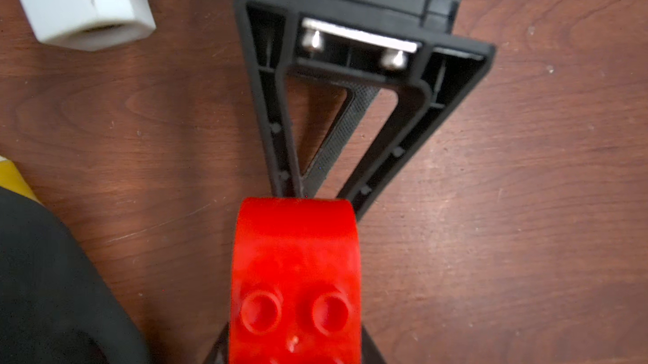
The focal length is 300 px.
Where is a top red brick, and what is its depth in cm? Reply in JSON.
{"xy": [293, 276], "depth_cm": 7.3}
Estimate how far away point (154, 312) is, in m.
0.163
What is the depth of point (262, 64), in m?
0.095
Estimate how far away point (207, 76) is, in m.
0.178
